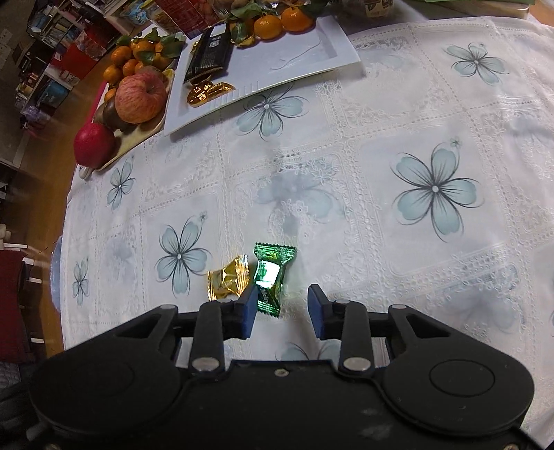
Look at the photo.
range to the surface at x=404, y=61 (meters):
0.217
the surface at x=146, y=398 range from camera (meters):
0.040
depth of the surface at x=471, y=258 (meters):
0.161
